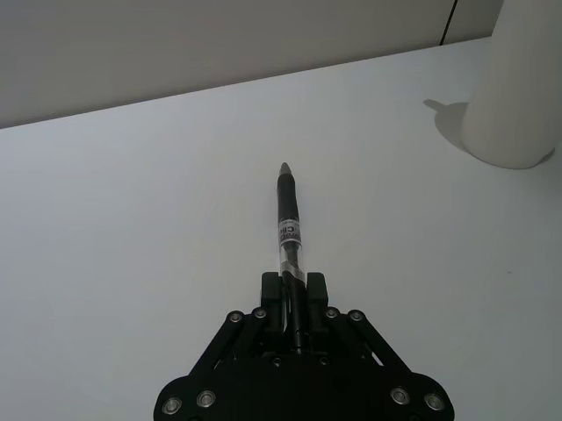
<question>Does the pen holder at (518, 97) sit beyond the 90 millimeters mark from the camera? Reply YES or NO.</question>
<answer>YES</answer>
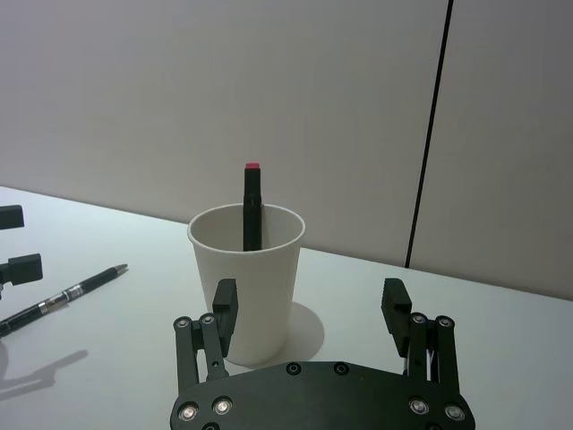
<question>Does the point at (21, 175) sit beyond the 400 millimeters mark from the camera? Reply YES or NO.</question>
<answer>YES</answer>
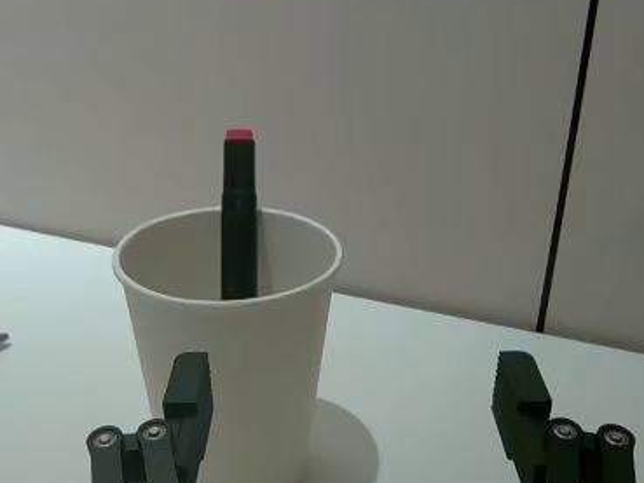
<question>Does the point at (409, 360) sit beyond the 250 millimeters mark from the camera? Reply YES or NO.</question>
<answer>YES</answer>
